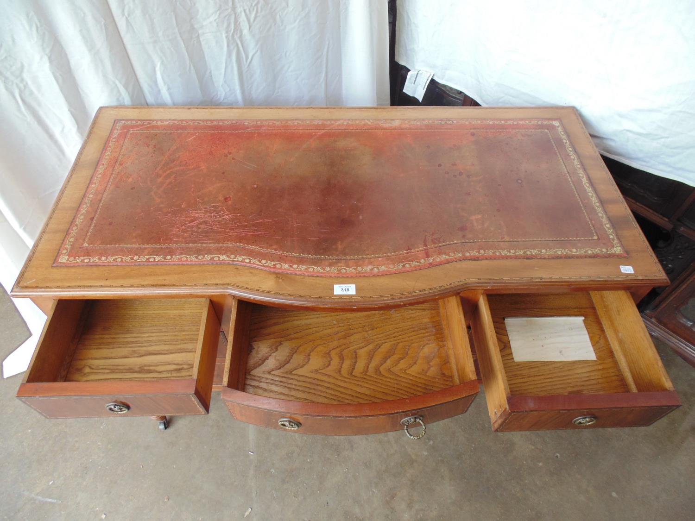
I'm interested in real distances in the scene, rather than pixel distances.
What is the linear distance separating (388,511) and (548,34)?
122 cm

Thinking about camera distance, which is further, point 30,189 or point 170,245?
point 30,189

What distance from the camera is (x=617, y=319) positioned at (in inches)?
37.5

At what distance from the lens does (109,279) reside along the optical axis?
803 millimetres

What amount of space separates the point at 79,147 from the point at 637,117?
1.34 meters

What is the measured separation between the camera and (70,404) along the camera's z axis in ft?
2.59

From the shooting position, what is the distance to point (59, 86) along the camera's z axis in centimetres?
102

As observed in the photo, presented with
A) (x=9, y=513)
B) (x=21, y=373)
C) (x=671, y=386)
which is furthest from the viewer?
(x=21, y=373)

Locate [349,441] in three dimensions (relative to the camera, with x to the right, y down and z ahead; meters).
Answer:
(0.00, 0.50, 1.21)

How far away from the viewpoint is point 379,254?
2.75 ft

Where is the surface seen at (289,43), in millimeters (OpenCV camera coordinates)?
(-154, -580, 1182)

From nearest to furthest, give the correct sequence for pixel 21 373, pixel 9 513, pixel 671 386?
pixel 671 386 < pixel 9 513 < pixel 21 373

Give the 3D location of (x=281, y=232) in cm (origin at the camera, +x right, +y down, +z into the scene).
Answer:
(-13, -6, 87)

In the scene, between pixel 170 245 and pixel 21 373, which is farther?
pixel 21 373

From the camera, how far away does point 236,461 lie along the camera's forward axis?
45.9 inches

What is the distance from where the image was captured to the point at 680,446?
3.92 feet

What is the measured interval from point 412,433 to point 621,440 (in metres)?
0.57

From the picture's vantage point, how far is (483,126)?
1.07 m

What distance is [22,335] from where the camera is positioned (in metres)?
1.38

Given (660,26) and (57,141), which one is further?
(57,141)

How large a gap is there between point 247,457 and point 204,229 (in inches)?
26.0

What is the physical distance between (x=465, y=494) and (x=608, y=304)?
0.59m

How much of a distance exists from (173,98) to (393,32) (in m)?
0.68
